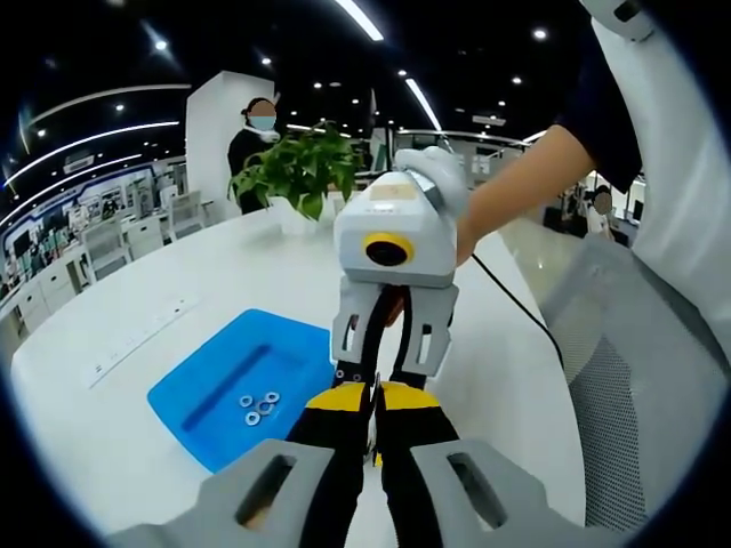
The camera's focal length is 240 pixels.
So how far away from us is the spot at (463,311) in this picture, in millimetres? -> 340 millimetres
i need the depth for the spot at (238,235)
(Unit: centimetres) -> 74.0 centimetres
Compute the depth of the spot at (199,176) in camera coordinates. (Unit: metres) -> 2.417 metres
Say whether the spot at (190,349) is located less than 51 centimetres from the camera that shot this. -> yes
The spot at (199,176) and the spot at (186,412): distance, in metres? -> 3.409 metres
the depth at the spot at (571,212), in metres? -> 3.727 metres
